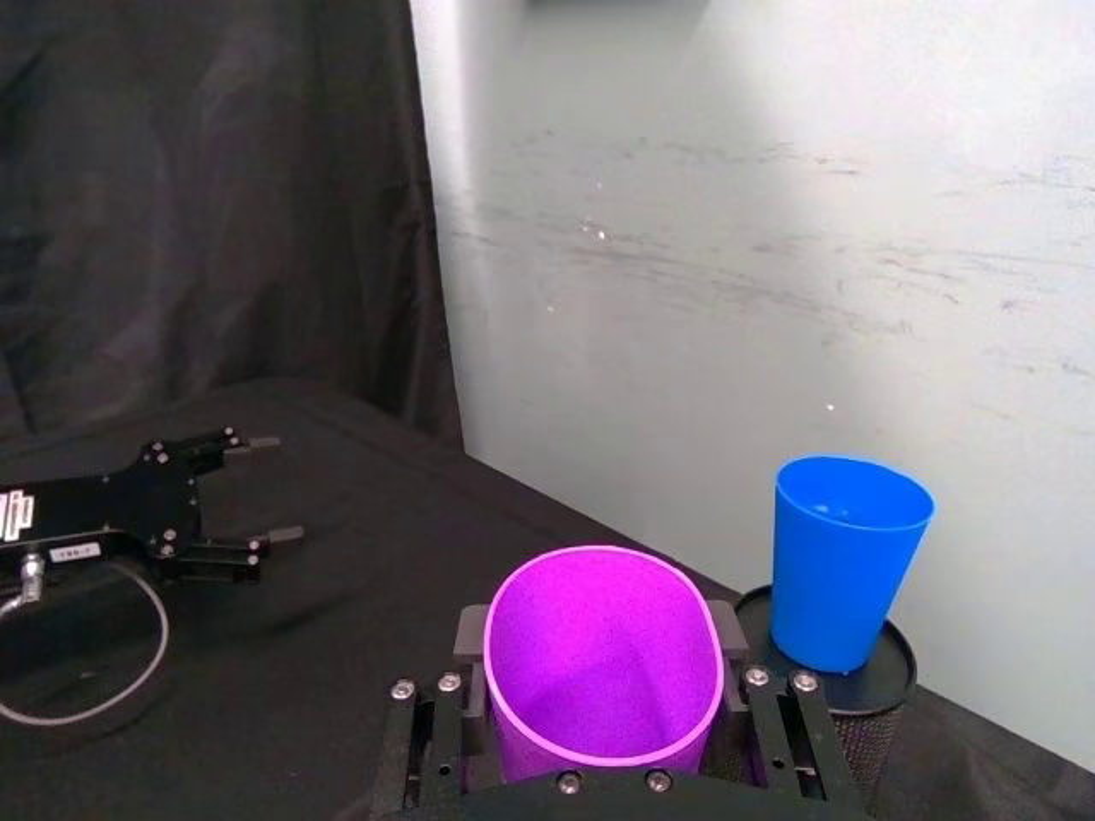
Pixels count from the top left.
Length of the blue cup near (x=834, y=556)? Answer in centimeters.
9.6 centimetres.

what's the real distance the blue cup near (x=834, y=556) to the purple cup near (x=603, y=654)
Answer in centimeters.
14.2 centimetres.

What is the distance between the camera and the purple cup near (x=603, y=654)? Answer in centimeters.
16.9 centimetres.

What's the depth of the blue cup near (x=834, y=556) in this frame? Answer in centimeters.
26.9 centimetres.

